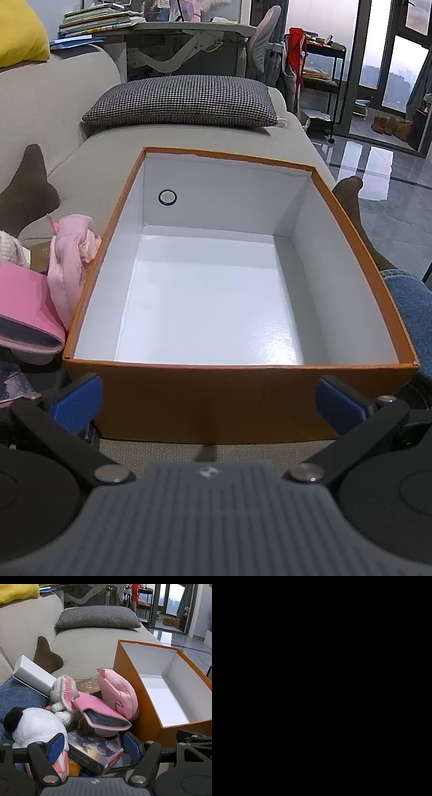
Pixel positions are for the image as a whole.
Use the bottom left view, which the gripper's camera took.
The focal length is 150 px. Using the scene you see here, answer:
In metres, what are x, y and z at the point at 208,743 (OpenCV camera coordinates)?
(0.110, 0.053, 0.124)

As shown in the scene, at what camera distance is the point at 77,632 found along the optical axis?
0.78m

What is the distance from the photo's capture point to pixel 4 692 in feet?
0.77

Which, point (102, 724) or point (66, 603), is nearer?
point (102, 724)

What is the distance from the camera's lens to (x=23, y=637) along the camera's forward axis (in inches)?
17.99

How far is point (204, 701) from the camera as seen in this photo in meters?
0.34

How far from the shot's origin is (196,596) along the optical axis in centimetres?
177.6

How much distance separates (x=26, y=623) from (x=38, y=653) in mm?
138

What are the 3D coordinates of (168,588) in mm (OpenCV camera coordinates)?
(1304, -2095, 2380)

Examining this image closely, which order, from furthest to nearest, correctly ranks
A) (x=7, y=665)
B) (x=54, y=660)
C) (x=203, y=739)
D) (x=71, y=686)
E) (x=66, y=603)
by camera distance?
(x=66, y=603) > (x=54, y=660) > (x=7, y=665) > (x=71, y=686) > (x=203, y=739)

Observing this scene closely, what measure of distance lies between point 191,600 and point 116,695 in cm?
268.6

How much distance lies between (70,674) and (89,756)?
1.069ft

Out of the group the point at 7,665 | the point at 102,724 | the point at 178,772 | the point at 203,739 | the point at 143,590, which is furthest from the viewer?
the point at 143,590

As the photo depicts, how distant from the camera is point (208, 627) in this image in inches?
75.87

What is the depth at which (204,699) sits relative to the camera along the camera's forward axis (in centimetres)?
34.2

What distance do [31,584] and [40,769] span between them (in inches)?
29.25

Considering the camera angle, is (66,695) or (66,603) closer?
(66,695)

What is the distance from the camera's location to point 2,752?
0.07 m

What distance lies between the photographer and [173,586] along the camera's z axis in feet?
7.68

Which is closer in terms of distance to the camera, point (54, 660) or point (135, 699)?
point (135, 699)

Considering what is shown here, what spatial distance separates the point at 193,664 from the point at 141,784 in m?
0.42

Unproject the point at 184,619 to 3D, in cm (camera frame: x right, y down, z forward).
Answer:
(139.5, -126.0, 218.3)

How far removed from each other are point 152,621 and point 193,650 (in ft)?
2.44
